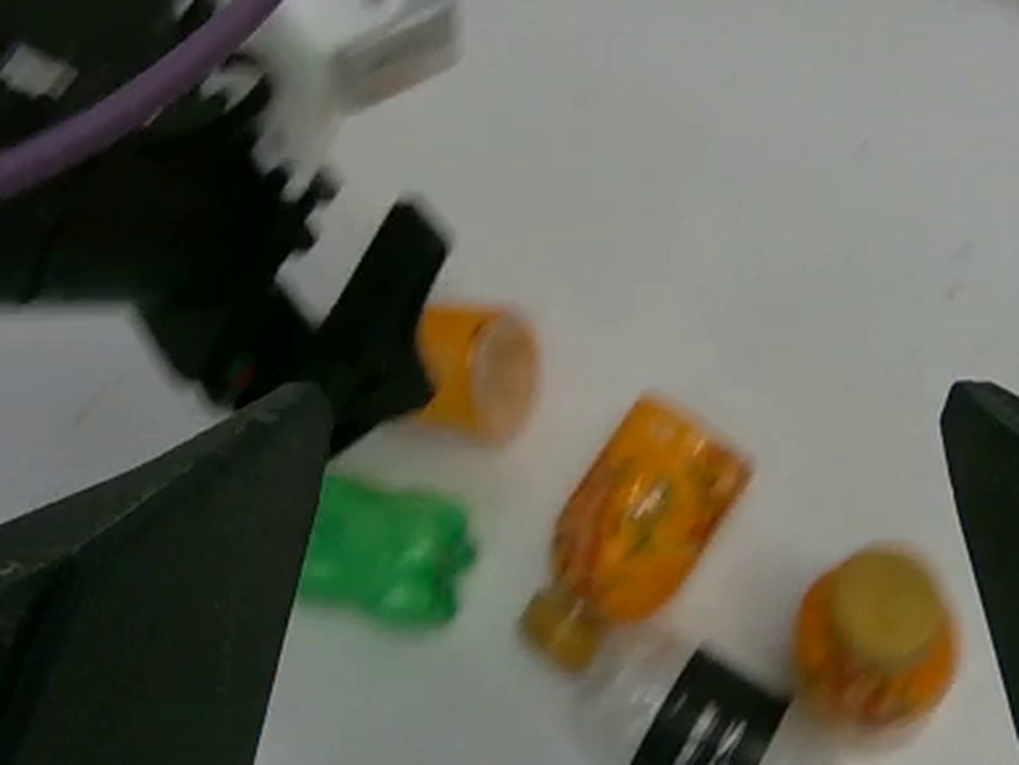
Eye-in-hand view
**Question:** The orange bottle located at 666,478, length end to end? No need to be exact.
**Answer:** Roughly 116 mm.

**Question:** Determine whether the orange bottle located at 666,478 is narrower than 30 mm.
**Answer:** No.

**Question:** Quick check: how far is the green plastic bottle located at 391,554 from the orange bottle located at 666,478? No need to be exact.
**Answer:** Roughly 126 mm.

